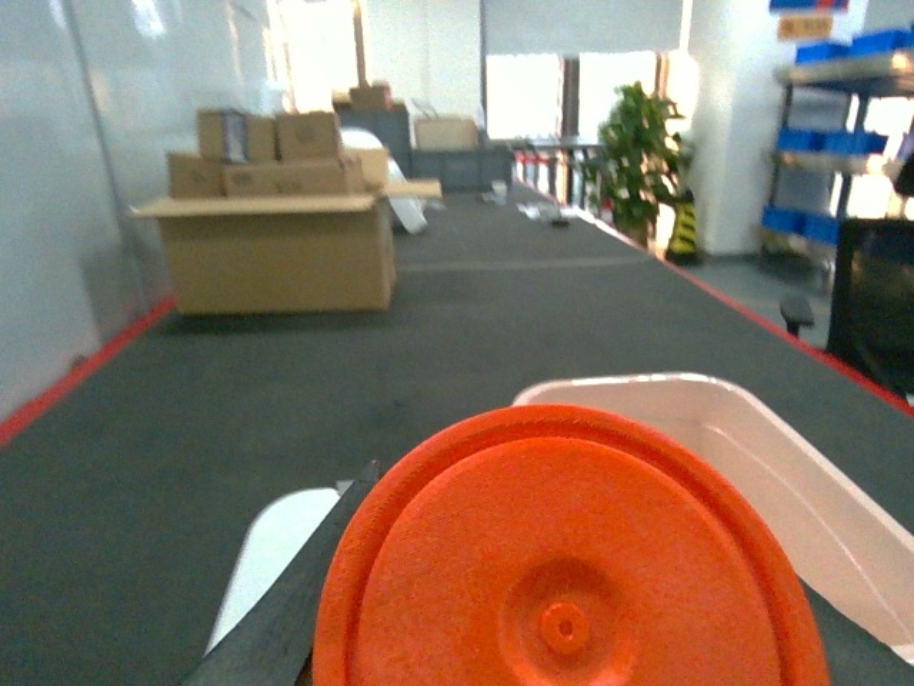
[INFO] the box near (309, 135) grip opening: 3.5 inches
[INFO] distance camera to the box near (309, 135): 45.7 inches
